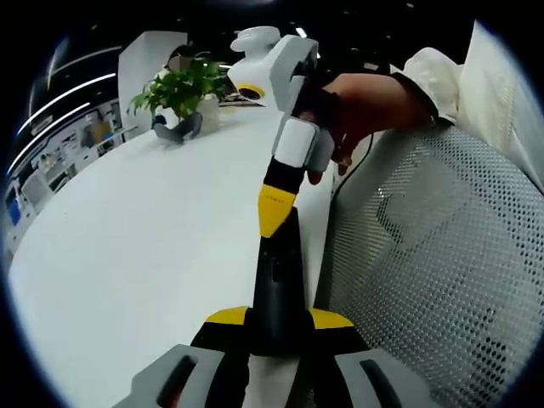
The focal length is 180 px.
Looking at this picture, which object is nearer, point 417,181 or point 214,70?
point 417,181

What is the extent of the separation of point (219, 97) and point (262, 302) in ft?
2.373

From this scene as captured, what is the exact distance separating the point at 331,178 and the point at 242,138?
30.1 cm

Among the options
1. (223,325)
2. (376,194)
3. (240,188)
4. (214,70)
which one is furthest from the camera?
(214,70)

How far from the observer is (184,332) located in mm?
101

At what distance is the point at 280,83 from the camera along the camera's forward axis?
11.2 cm

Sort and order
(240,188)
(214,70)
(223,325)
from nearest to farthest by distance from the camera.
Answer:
(223,325) < (240,188) < (214,70)

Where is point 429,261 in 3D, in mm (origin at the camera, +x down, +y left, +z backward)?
(29, -101, -89)

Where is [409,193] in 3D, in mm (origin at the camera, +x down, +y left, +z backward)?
(-22, -111, -126)

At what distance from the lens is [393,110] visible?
11.4 centimetres

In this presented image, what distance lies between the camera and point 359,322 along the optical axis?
0.380 feet

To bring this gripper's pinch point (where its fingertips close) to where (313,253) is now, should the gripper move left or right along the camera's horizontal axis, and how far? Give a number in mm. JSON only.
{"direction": "right", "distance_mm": 33}

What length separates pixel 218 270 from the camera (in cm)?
14.9

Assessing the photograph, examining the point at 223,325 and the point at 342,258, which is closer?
the point at 223,325

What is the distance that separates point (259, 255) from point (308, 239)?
0.064m

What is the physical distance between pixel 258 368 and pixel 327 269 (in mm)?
122

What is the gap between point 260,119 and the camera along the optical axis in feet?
2.350

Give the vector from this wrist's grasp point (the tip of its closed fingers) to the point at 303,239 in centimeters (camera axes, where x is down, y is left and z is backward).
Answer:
(-2.9, -2.5, -5.5)

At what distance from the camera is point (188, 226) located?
0.623 feet

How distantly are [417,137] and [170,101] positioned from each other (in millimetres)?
666

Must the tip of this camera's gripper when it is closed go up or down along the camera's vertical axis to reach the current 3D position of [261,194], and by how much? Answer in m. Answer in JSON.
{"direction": "up", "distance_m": 0.068}

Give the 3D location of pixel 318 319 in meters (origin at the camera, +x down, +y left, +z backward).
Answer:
(0.055, -0.020, -0.087)

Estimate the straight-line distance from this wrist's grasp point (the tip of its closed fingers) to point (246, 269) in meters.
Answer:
0.040

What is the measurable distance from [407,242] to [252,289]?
0.130 metres

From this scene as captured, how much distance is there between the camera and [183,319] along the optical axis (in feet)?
0.360

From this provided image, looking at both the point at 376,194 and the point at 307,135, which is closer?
the point at 307,135

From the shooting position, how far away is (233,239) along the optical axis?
0.179 metres
